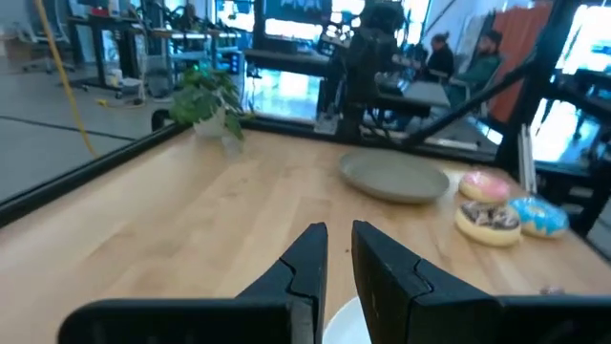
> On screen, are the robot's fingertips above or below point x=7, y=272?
Above
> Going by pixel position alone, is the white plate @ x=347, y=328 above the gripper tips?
No
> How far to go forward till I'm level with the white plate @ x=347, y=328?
About 89 millimeters
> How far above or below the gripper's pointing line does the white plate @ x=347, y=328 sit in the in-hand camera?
139 millimeters down
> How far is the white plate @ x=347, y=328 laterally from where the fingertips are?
20 millimeters to the right
